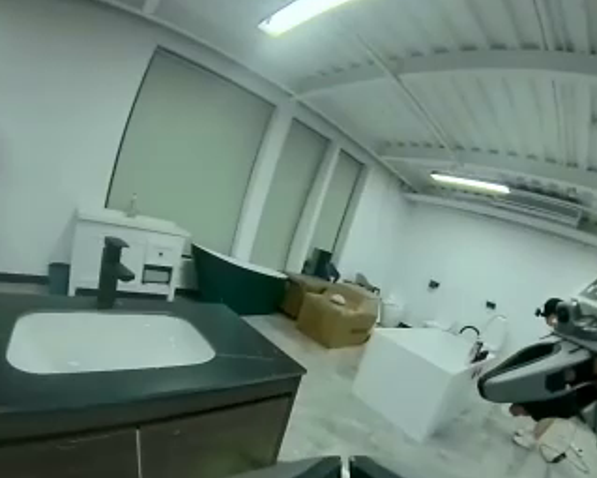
Operator: For the point at (x=564, y=105) and the point at (x=476, y=212), whose distance to the camera is larger? Answer in JSON.
Robot: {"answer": "point at (x=476, y=212)"}
Operator: For the point at (x=100, y=182) and the point at (x=227, y=113), whose distance to the camera is larger? Answer in JSON.
Robot: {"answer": "point at (x=227, y=113)"}
Operator: For the point at (x=251, y=456) and the point at (x=309, y=134), whose distance to the camera is larger? Answer in JSON.
Robot: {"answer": "point at (x=309, y=134)"}
Operator: Quick check: how far is the point at (x=251, y=456) from the point at (x=227, y=113)? Give it in cm. Answer in JSON.
Robot: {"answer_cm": 357}
Operator: How far does the camera sit from the point at (x=399, y=141)? Give it in cm. Answer in JSON.
Robot: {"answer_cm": 417}
Operator: What's the straight distance from the point at (x=564, y=105) over to the point at (x=399, y=141)? Give it in cm. Answer in JSON.
Robot: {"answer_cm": 248}
